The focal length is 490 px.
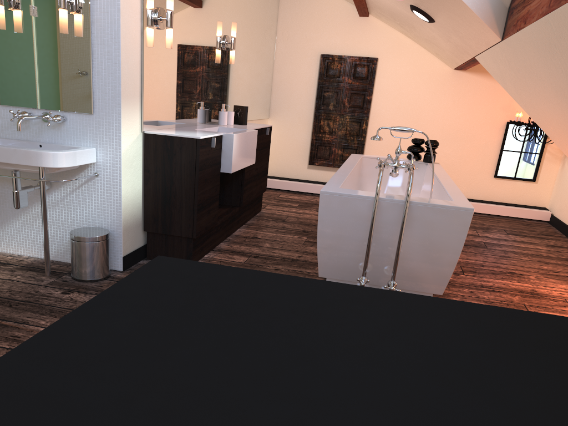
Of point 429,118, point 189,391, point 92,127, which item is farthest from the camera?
point 429,118

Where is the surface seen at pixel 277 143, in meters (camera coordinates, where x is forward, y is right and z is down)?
(6.13, -0.09, -1.11)

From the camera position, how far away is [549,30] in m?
2.22

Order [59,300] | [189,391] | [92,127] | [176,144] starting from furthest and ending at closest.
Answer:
[176,144], [92,127], [59,300], [189,391]

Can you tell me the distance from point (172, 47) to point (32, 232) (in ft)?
4.89

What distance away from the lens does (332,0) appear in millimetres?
5604

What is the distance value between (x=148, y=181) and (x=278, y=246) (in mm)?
1158

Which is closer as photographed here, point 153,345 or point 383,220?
point 153,345

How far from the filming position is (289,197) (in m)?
5.71

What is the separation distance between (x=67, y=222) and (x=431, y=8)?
2.89 metres

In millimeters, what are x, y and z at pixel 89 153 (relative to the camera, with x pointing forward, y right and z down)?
(2784, -1101, -446)

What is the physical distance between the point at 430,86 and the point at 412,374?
5448 millimetres

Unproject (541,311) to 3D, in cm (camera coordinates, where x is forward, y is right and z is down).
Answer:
(298, 156, 48)

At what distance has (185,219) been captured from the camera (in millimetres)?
3126

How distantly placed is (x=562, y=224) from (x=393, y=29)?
279 cm

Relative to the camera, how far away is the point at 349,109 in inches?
228

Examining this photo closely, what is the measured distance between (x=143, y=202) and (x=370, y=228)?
149 centimetres

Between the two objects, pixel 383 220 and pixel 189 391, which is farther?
pixel 383 220

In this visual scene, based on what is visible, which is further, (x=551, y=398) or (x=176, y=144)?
(x=176, y=144)

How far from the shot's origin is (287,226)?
14.5 ft

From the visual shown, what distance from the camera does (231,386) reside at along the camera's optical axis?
63 centimetres

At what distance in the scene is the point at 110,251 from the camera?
9.93ft

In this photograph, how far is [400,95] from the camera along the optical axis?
18.6 feet
